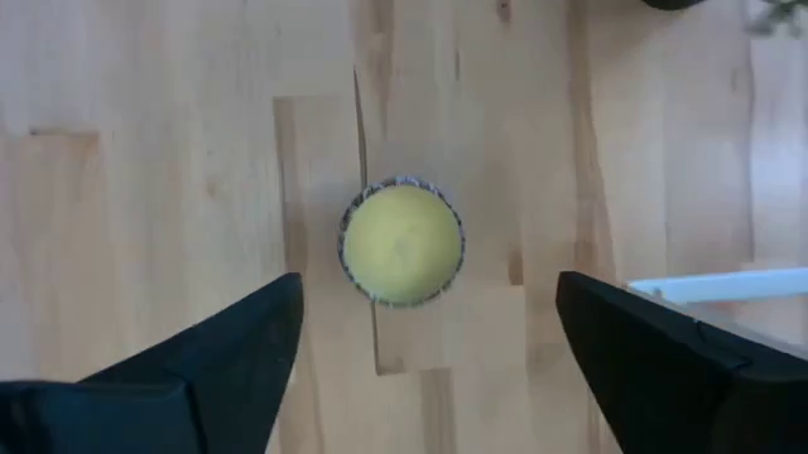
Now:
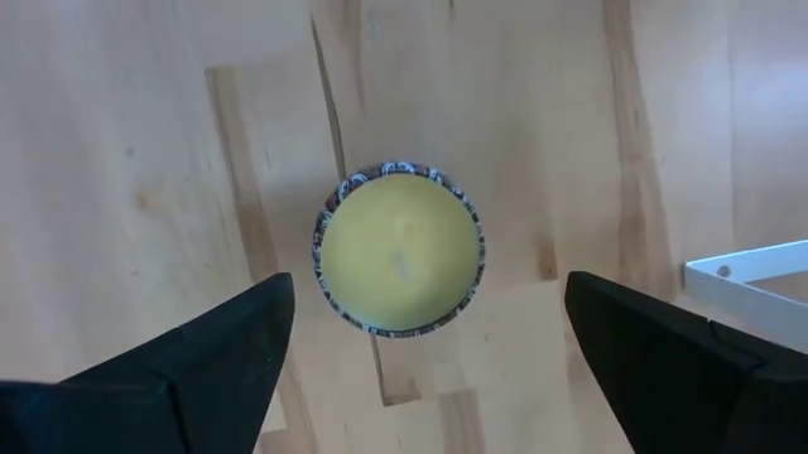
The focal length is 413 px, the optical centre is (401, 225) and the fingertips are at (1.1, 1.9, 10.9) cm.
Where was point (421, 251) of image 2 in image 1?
[418, 243]
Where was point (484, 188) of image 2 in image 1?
[471, 206]
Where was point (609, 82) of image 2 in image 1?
[572, 137]
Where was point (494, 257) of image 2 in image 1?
[472, 258]
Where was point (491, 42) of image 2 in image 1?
[485, 99]
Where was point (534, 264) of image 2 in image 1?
[506, 270]
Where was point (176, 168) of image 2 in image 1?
[240, 169]
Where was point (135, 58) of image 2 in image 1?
[223, 86]
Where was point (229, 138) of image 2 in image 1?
[283, 151]
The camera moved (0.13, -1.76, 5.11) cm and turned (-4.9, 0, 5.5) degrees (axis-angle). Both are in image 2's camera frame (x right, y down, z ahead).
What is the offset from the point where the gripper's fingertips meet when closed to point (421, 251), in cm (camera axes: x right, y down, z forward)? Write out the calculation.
Match in image 1: (418, 243)
Lens distortion: small
With the camera's turn undone = (418, 243) rotated by (4.9, 0, -5.5) degrees = (418, 206)
Parallax in y = 206 - 251 = -45 px
Pixels from centre = 206 - 225 = -19 px
Depth = (focal length * move down - pixels from centre * move ahead) / parallax = (413 * (-1.76) - (-19) * 5.11) / (-45) = (-726.88 - (-97.09)) / (-45) = -629.79 / (-45) = 14.0 cm
Right of the camera = (x - centre x) * depth / focal length = (421 - 401) * 14.0 / 413 = 0.7 cm
Down from the camera = (y - centre y) * depth / focal length = (251 - 225) * 14.0 / 413 = 0.9 cm
Offset = (right, down, depth) - fingertips = (0.7, 0.9, 14.0) - (1.1, 1.9, 10.9) = (-0.4, -1.0, 3.1) cm
Is that point where the fingertips would close? no
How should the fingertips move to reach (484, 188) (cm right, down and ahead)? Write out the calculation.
Match in image 1: (471, 206)
Lens distortion: small
With the camera's turn undone = (471, 206) rotated by (4.9, 0, -5.5) degrees = (468, 164)
Parallax in y = 164 - 188 = -24 px
Pixels from centre = 164 - 225 = -61 px
Depth = (focal length * move down - pixels from centre * move ahead) / parallax = (413 * (-1.76) - (-61) * 5.11) / (-24) = (-726.88 - (-311.71)) / (-24) = -415.17 / (-24) = 17.3 cm
Right of the camera = (x - centre x) * depth / focal length = (484 - 401) * 17.3 / 413 = 3.5 cm
Down from the camera = (y - centre y) * depth / focal length = (188 - 225) * 17.3 / 413 = -1.5 cm
Offset = (right, down, depth) - fingertips = (3.5, -1.5, 17.3) - (1.1, 1.9, 10.9) = (2.4, -3.4, 6.4) cm
Is that point where the fingertips would close? no
